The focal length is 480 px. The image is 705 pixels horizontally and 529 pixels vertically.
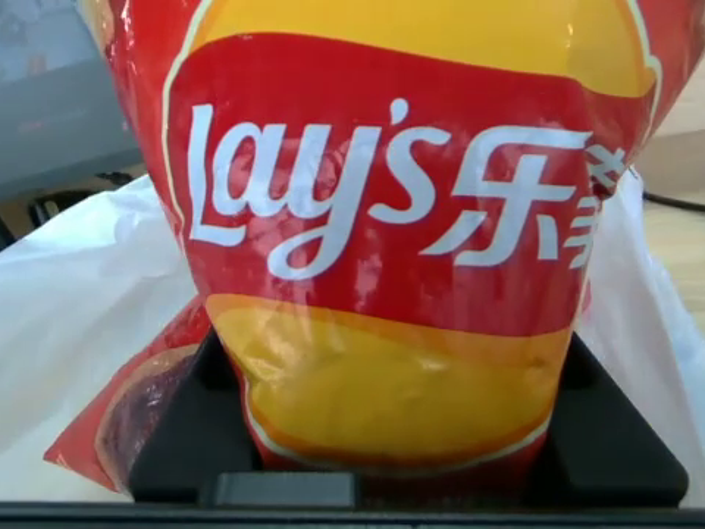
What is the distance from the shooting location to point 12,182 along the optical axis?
477 mm

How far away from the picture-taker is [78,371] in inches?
7.00

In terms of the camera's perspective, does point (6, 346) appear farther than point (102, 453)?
Yes

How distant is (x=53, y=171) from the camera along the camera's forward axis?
47.1cm

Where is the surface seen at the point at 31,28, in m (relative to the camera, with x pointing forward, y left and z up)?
(0.453, 0.305, 0.224)

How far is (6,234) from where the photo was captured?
553mm

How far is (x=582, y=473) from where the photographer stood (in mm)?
67

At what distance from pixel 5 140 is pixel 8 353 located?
0.420 meters

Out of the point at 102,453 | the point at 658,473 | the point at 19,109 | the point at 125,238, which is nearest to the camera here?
the point at 658,473

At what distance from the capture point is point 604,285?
163 mm

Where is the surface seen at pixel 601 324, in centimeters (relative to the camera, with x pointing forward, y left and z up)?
(15.8, -8.0, -1.9)

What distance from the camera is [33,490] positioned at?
0.147 meters

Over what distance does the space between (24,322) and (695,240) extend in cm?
36.5

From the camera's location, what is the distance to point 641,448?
0.233ft

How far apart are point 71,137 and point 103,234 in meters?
0.341

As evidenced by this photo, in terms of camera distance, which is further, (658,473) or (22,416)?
(22,416)

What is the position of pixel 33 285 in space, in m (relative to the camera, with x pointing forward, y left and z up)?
(0.168, 0.113, -0.008)

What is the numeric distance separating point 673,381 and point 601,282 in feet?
0.125

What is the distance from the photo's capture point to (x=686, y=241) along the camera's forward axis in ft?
1.028

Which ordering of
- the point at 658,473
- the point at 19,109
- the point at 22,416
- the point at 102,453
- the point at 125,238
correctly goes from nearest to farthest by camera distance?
1. the point at 658,473
2. the point at 102,453
3. the point at 22,416
4. the point at 125,238
5. the point at 19,109

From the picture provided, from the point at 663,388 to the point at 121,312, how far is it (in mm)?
193

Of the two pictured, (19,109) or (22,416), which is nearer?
(22,416)

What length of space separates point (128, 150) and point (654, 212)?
17.85 inches
